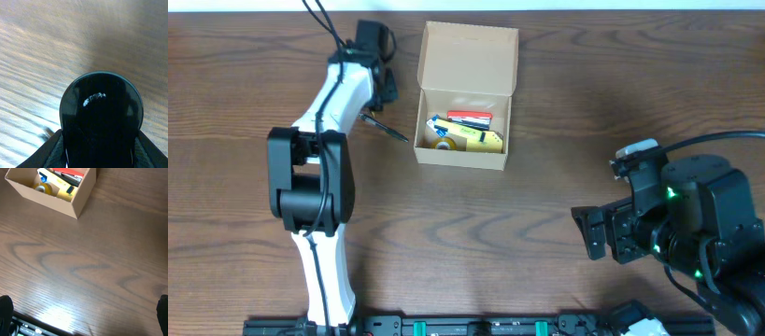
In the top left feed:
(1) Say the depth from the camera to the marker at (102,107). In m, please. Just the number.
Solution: 0.079
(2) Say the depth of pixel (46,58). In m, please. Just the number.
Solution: 0.131
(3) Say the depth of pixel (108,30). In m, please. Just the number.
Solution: 0.121
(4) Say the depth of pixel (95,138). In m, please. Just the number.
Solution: 0.080
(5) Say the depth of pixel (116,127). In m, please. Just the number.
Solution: 0.078
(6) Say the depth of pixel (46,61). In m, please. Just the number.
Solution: 0.132
